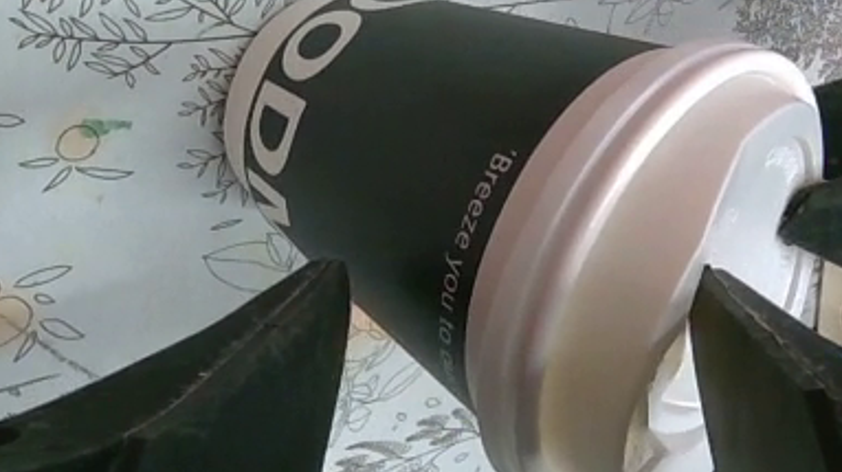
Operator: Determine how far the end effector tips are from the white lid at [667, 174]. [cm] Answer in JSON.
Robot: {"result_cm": 3.5}
